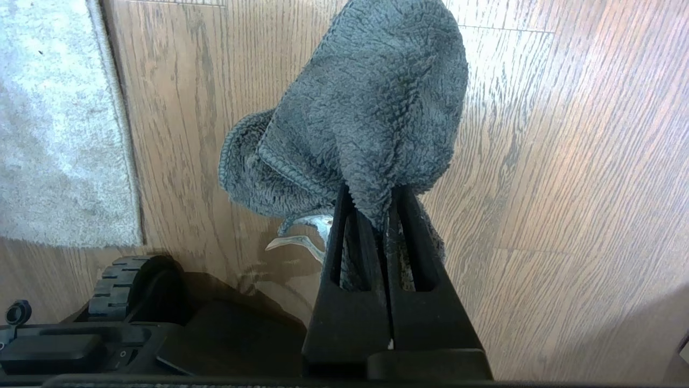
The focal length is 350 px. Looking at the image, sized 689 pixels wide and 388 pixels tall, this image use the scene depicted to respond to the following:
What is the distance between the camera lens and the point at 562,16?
387mm

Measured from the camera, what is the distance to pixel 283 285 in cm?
55.0

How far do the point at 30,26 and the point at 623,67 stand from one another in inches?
27.44

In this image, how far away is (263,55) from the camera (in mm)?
416

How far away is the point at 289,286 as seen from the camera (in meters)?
0.550

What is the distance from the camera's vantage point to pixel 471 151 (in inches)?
17.75

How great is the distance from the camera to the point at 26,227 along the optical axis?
0.509 m

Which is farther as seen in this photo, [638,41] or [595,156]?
[595,156]

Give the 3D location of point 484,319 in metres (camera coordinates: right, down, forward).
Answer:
(0.228, 0.208, 0.564)

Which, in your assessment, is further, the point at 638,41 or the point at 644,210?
the point at 644,210

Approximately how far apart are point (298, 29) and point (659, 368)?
0.802m

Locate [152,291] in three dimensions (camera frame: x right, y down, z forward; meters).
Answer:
(-0.262, 0.136, 0.471)

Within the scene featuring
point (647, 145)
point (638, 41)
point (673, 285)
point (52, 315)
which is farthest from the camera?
point (52, 315)

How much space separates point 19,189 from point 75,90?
18.7 cm

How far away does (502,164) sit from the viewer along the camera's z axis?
1.497ft

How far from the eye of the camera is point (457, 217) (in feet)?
1.608

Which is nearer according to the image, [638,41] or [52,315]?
[638,41]

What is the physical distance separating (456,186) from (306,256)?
241 mm

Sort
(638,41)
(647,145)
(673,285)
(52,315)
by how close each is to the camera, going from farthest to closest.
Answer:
(52,315) > (673,285) > (647,145) > (638,41)

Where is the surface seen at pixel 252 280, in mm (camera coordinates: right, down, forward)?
(-146, 140, 549)

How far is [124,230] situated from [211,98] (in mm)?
242

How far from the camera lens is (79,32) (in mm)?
402

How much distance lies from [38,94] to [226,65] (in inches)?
9.62
